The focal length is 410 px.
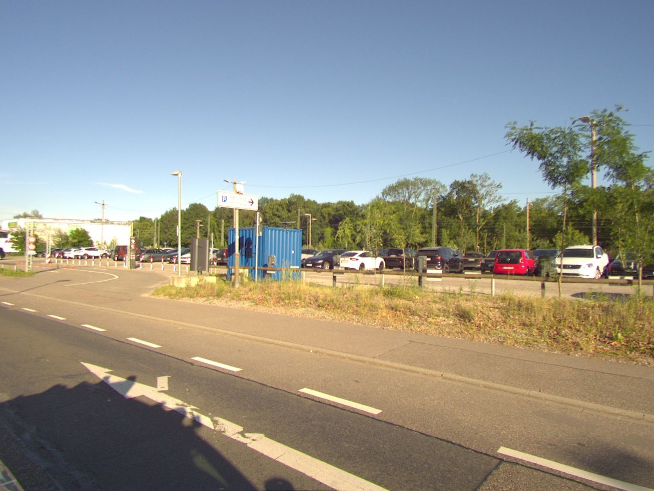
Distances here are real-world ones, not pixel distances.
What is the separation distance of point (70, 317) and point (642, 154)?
12.2 m

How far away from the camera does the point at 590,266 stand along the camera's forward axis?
18.8 meters

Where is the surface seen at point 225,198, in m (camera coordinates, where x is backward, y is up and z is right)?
(-12.94, 1.46, -3.29)

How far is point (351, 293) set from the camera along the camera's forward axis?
1058cm

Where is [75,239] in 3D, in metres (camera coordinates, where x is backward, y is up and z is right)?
(-75.30, 1.08, -48.47)

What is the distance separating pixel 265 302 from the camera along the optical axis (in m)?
11.0

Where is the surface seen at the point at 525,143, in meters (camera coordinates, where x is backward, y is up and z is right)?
(-9.66, 2.28, 4.50)

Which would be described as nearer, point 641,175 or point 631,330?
point 631,330

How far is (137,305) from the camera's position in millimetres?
11222

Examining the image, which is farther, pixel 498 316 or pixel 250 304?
pixel 250 304

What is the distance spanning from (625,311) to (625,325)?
1.59 ft

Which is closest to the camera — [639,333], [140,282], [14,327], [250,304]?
[639,333]

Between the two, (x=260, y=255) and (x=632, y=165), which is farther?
(x=260, y=255)

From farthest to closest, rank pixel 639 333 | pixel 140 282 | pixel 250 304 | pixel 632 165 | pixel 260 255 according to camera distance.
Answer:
pixel 140 282, pixel 260 255, pixel 250 304, pixel 632 165, pixel 639 333

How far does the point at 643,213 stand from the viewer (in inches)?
318

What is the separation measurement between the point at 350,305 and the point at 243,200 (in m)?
5.69

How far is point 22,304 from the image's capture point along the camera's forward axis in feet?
36.4

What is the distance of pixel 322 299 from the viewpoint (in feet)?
34.9

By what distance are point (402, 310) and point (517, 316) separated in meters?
2.20

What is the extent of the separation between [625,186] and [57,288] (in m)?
19.3

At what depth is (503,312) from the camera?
26.7 feet

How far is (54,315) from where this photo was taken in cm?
915

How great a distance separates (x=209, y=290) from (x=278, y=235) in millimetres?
4166
